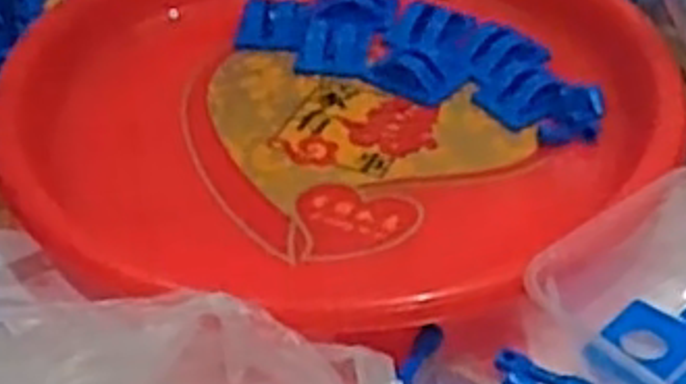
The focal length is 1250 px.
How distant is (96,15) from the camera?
60.1 centimetres

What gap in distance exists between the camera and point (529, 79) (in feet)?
1.95

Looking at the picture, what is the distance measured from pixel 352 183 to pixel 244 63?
119 mm

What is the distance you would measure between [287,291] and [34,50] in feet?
0.59

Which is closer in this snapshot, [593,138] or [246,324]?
[246,324]

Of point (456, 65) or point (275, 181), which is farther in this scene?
point (456, 65)

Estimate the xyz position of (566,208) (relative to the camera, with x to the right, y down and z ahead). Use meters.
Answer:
(0.096, 0.007, 0.535)

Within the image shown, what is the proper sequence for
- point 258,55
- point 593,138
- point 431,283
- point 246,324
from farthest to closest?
point 258,55 → point 593,138 → point 431,283 → point 246,324

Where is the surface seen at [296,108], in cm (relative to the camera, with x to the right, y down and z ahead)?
(-2.2, -4.0, 60.0)

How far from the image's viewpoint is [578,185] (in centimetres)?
54.6

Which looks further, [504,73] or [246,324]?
[504,73]

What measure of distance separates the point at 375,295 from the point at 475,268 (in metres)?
0.04

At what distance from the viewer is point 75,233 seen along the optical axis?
50.9 centimetres

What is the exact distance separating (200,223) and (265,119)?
85 millimetres

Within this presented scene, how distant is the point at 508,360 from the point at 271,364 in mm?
88

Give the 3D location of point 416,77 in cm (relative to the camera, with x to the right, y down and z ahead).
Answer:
(3.6, -5.6, 61.2)

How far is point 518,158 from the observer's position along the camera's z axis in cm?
56.4

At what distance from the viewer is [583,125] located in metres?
0.57

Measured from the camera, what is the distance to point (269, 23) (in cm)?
66.0

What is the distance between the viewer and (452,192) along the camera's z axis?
21.58 inches

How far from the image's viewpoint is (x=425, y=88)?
610 millimetres

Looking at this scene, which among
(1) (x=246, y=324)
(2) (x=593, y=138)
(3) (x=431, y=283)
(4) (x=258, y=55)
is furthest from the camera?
(4) (x=258, y=55)

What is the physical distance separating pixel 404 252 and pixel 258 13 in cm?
19.6
